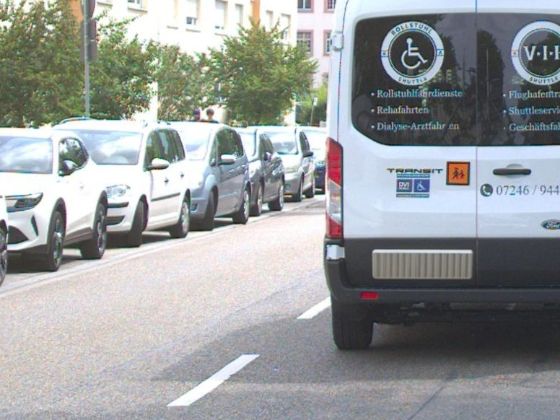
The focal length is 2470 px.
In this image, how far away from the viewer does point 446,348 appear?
1639cm

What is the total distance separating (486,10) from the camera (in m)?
15.0

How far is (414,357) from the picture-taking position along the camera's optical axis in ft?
51.9

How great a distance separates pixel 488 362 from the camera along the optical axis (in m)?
15.4

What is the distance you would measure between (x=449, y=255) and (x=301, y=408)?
2.19m

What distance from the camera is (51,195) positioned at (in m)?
27.0

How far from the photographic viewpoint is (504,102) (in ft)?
48.7

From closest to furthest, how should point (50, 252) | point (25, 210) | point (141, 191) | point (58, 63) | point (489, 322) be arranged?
point (489, 322) < point (25, 210) < point (50, 252) < point (141, 191) < point (58, 63)

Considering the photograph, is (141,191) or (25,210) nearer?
(25,210)

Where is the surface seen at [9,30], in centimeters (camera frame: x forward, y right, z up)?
(5656, -615, 406)

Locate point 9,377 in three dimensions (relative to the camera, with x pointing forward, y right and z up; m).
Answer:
(15.11, -1.64, -1.01)

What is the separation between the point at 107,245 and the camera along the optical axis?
97.3 feet

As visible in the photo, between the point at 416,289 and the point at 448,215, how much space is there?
49 centimetres

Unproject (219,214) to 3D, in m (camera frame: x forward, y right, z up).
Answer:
(37.14, -0.91, -0.07)

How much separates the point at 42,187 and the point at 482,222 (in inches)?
494

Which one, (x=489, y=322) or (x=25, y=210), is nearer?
(x=489, y=322)

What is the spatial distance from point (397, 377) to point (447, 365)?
769mm

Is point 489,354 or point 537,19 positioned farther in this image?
point 489,354

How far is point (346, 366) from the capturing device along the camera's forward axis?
1547 cm

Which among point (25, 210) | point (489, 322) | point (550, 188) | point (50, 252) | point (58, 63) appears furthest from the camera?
point (58, 63)

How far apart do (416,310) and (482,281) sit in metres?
0.44

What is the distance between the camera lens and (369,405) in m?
13.2

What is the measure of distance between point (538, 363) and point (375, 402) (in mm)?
2391
